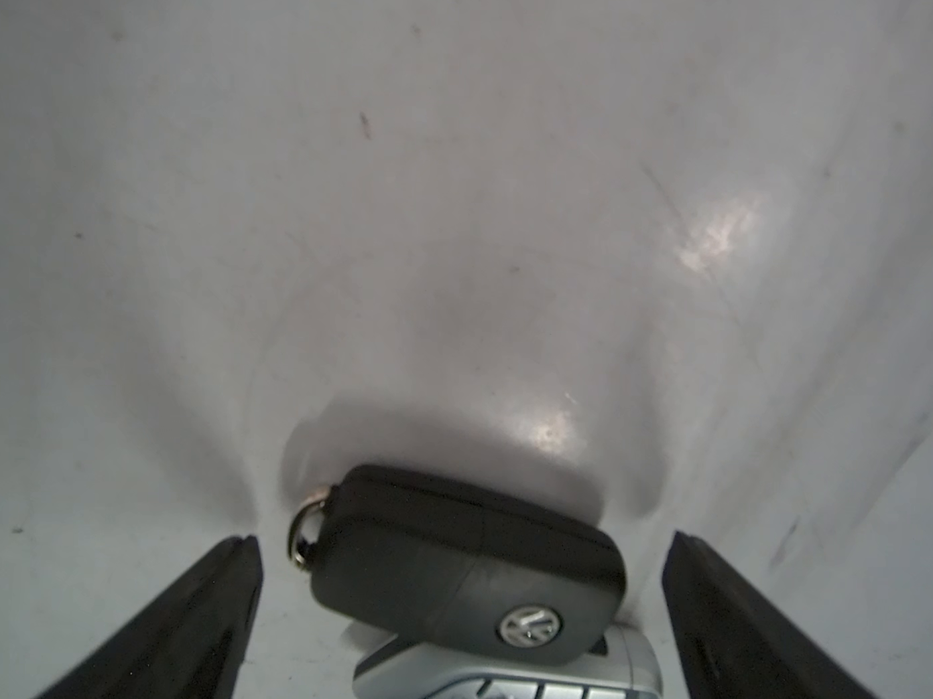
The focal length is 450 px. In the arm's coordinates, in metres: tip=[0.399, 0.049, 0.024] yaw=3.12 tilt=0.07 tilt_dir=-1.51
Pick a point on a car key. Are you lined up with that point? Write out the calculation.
Car key: at (433, 557)
Spot straight below the gripper: (469, 560)
Error right in the picture ≈ -0.006 m
Error up in the picture ≈ 0.007 m
Picture right, in the arm's axes = (cos(yaw), sin(yaw)) = (cos(3.12), sin(3.12)) = (-1.000, 0.022)
Picture up, in the arm's axes = (-sin(yaw), cos(yaw)) = (-0.022, -1.000)
Move = error right × picture right + error up × picture up = -0.006 × (-1.000, 0.022) + 0.007 × (-0.022, -1.000) = (0.006, -0.007) m
New position = tip + move = (0.399, 0.049) + (0.006, -0.007) = (0.405, 0.042) m
Distance to move = √(0.006² + (-0.007)²) = 0.009 m
Lined up (within 0.02 m)? 0.009 < 0.02, so yes
